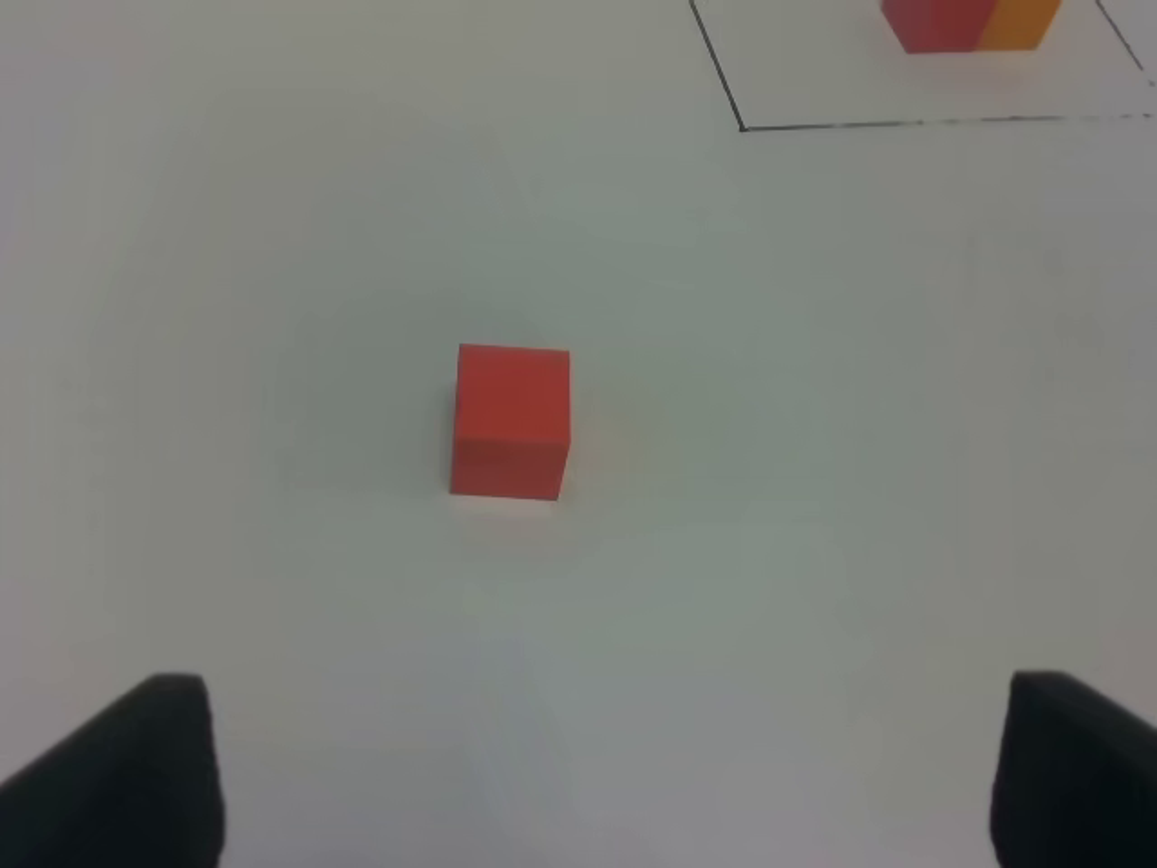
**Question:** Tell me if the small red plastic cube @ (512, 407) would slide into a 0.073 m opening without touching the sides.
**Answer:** Yes

